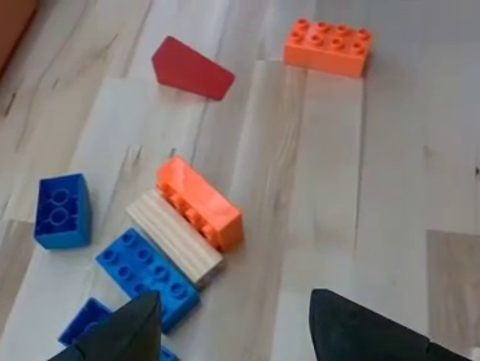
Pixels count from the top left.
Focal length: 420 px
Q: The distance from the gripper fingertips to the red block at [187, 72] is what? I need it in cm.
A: Something like 28.1 centimeters.
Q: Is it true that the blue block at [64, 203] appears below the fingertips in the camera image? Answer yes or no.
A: No.
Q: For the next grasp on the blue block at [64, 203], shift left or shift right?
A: Left!
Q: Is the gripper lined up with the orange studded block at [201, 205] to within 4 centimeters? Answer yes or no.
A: Yes.
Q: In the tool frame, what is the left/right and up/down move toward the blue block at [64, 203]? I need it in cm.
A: Move 10.3 centimeters left and 2.2 centimeters down.
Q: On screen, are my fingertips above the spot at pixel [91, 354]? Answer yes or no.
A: Yes.
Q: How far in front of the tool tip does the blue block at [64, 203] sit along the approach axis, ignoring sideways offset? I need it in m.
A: 0.188 meters from the fingertips.
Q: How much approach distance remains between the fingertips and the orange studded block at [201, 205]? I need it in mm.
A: About 161 millimeters.
